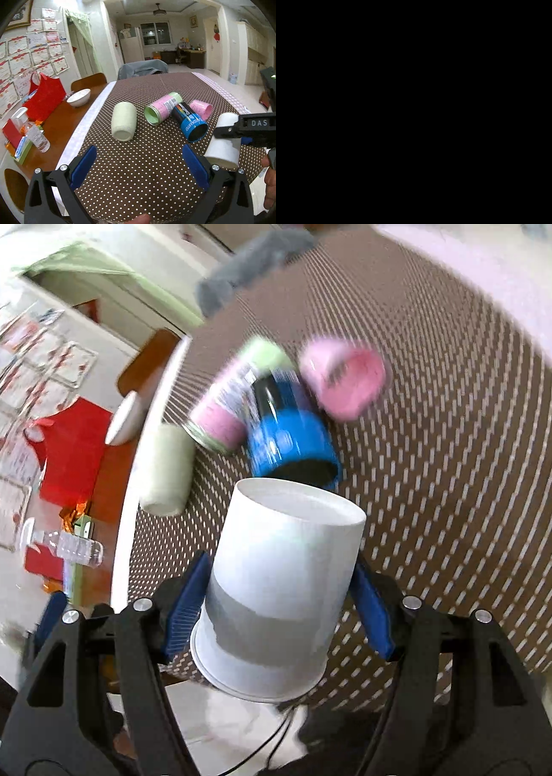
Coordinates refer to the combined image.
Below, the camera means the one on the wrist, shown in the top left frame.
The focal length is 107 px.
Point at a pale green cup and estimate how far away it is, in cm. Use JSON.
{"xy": [123, 124], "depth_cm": 27.2}
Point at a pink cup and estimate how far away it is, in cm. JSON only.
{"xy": [201, 109], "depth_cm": 27.3}
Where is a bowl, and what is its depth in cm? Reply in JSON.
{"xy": [79, 100], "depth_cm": 53.5}
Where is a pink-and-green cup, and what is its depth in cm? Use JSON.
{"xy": [162, 110], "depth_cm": 29.8}
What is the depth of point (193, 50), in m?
3.192
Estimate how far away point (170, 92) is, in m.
0.504
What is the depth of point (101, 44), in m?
1.850
